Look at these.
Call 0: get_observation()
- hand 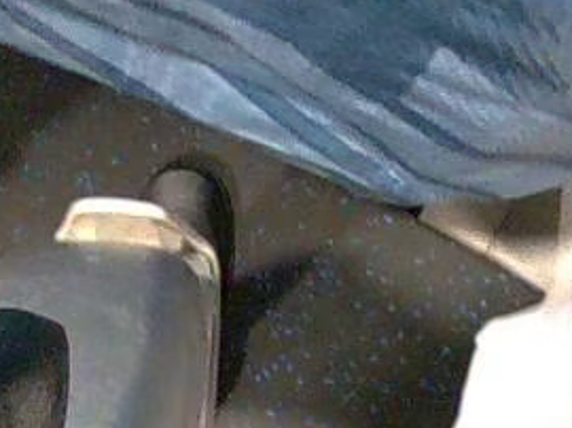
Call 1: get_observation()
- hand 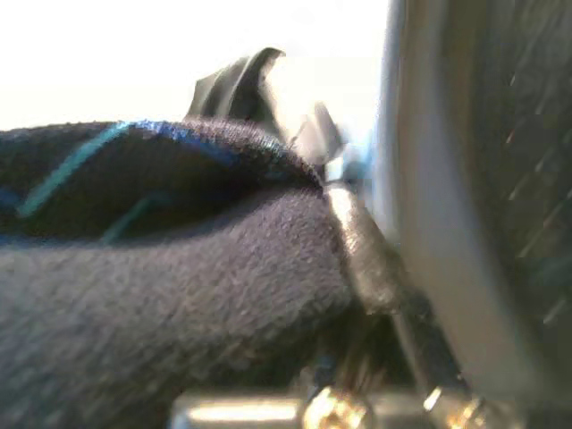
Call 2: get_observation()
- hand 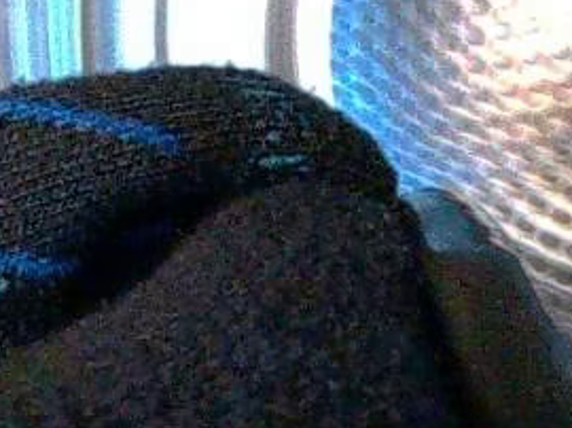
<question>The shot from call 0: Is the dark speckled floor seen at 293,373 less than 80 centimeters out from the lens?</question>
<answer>yep</answer>
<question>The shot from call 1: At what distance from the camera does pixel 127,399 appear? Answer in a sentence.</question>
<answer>The camera sees pixel 127,399 at a depth of 6.5 centimeters.</answer>
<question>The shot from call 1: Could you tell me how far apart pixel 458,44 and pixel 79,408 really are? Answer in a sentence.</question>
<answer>Pixel 79,408 lies at a distance from pixel 458,44 of about 20.1 centimeters.</answer>
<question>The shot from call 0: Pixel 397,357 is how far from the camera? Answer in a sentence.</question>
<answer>In camera coordinates, pixel 397,357 has a depth of 60.5 centimeters.</answer>
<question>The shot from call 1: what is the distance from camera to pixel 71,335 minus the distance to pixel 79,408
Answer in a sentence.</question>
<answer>How much farther pixel 71,335 is than pixel 79,408 from the camera: 2.6 centimeters.</answer>
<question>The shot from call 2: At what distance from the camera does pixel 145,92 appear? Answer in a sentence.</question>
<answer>Relative to the camera, pixel 145,92 sits at a depth of 7.0 centimeters.</answer>
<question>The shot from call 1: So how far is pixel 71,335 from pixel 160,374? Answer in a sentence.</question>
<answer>Taking depth into account, pixel 71,335 and pixel 160,374 are 3.2 centimeters apart.</answer>
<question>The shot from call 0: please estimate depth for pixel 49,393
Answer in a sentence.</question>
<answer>The scene depth at pixel 49,393 is 9.0 centimeters.</answer>
